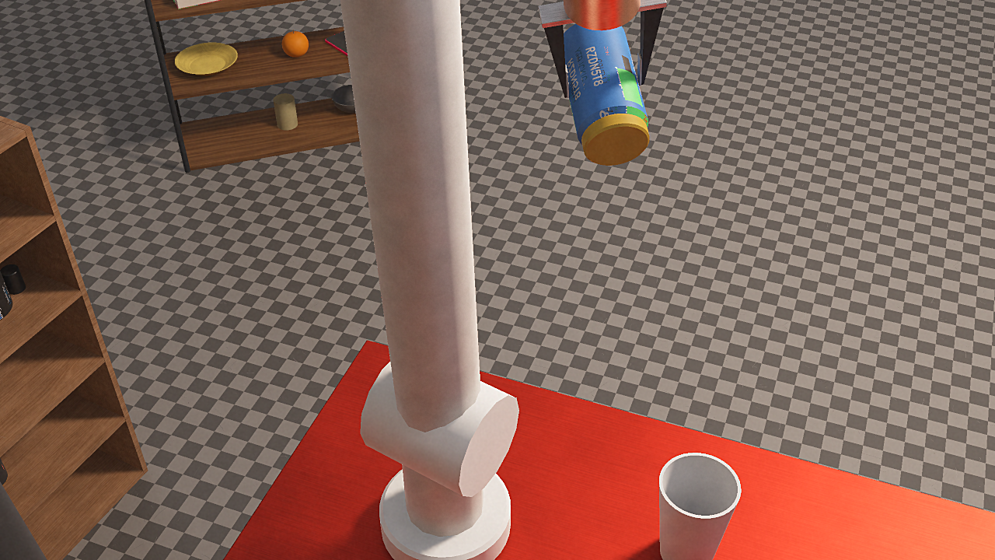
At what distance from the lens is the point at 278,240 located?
250.3 centimetres

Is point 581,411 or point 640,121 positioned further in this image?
point 581,411

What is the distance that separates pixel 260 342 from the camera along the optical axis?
7.407ft

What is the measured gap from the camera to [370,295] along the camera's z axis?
93.06 inches

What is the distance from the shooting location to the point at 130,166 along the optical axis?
271.7cm

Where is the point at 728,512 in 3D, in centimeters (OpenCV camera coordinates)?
(20.7, 20.7, 97.1)

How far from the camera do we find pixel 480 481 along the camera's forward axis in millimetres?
971

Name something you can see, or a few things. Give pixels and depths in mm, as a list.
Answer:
- cup (696, 495): 1050 mm

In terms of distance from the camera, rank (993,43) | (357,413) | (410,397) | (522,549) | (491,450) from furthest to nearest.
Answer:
1. (993,43)
2. (357,413)
3. (522,549)
4. (491,450)
5. (410,397)

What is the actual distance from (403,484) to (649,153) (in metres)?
1.821

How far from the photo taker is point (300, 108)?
9.491 feet

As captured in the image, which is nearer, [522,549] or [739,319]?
[522,549]

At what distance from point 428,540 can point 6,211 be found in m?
0.940

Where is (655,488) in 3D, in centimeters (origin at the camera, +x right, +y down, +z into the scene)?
(16.3, 21.5, 112.1)

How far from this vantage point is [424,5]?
65.2cm

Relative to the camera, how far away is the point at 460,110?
0.730 metres

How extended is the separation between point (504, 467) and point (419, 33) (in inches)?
23.36

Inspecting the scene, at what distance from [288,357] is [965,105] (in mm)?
1932
